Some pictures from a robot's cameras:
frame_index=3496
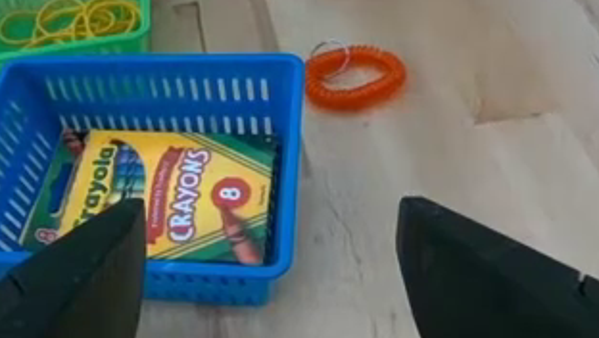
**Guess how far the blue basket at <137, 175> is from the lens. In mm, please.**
Approximately 294 mm.

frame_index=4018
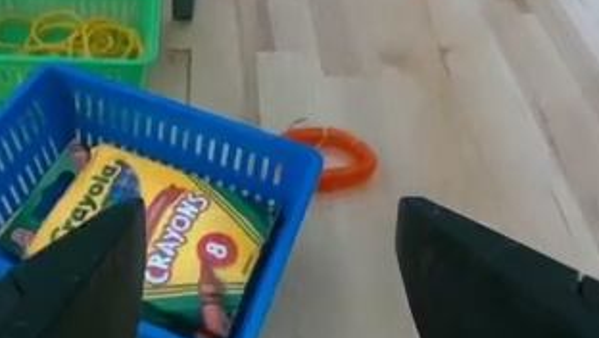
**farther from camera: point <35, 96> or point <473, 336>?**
Point <35, 96>.

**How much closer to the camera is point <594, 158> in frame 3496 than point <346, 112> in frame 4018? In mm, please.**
79 mm.

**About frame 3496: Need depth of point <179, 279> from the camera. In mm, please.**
Approximately 246 mm.

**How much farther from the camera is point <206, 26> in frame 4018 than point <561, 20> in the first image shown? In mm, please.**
57 mm.

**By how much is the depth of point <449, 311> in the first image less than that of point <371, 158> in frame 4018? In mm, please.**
274 mm.

